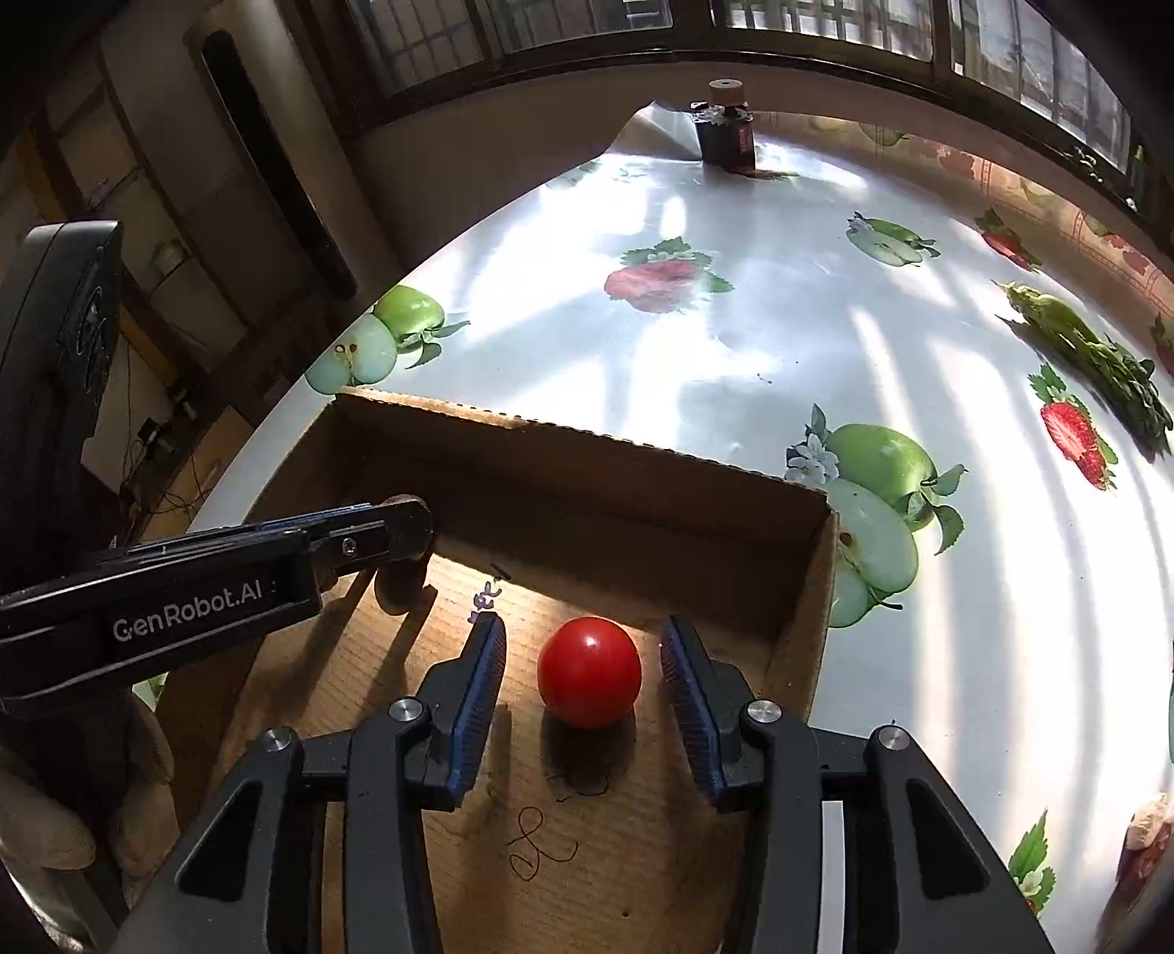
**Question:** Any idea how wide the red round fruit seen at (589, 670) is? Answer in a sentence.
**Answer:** The estimated width of the red round fruit seen at (589, 670) is 2.7 cm.

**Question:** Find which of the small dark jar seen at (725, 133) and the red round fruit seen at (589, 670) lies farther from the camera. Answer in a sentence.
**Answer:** Of the small dark jar seen at (725, 133) and the red round fruit seen at (589, 670), the one sitting further away is the small dark jar.

